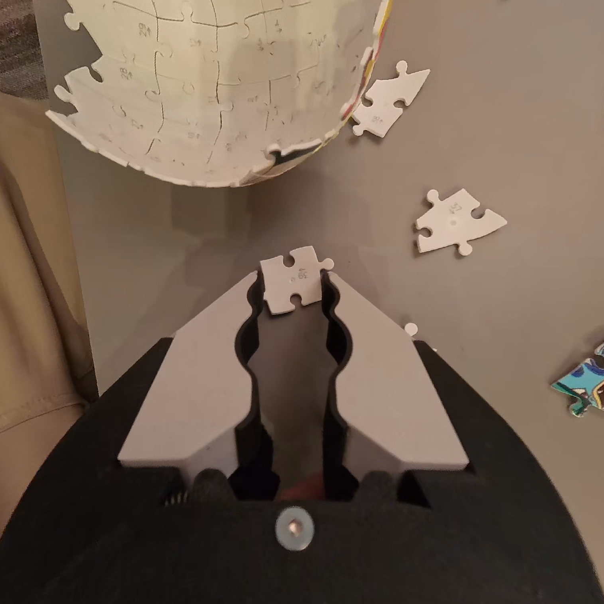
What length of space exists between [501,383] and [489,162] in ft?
0.34

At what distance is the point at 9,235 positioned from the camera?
0.19 m

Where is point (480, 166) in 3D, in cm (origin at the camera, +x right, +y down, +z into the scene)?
(8.6, -6.5, 15.9)

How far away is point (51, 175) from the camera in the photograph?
0.21 meters

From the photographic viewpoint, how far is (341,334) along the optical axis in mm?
102

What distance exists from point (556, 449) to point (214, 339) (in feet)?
0.48

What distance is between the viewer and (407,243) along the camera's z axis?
0.15 metres

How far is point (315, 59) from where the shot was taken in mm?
135

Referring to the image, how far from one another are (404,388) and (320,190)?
11.5cm

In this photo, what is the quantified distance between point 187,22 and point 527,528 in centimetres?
20.3

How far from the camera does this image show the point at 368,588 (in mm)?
43

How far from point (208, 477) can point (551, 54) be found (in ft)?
0.77

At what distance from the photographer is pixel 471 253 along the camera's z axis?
0.15 m

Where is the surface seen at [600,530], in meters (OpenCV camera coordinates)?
(0.119, 0.092, 0.130)

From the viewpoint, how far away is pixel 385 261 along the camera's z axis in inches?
6.10

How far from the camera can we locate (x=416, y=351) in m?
0.09

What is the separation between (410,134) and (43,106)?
0.26m

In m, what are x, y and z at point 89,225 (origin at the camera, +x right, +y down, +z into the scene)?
(-0.113, -0.040, 0.169)
